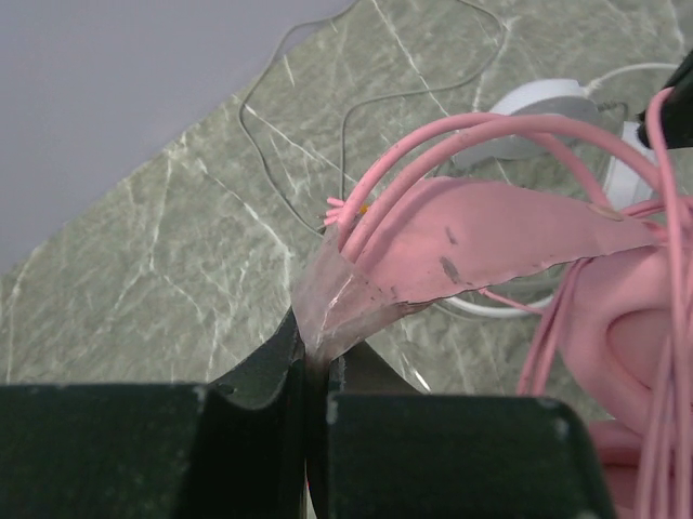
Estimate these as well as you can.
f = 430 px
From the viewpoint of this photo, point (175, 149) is 23.1 inches away.
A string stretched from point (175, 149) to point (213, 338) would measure 11.2 inches.
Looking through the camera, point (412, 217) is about 4.7 inches away.
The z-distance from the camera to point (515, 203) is 4.9 inches.
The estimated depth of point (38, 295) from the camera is 22.1 inches.
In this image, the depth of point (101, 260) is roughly 21.8 inches.
